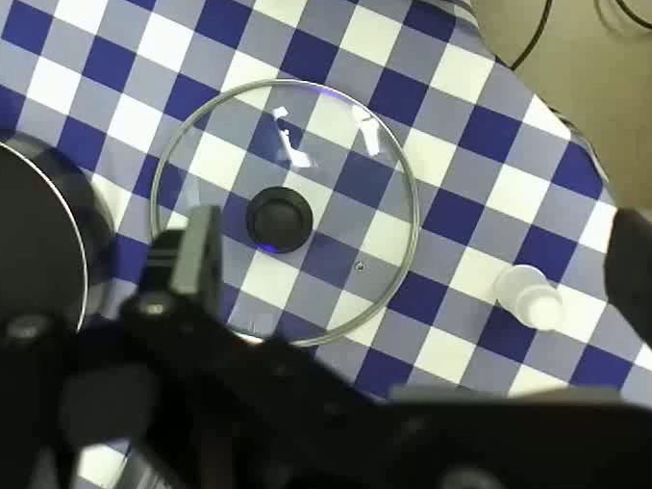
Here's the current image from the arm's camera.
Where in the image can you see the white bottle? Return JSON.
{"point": [529, 296]}
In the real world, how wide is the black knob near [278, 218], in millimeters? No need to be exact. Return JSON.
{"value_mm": 56}
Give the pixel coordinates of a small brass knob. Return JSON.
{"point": null}
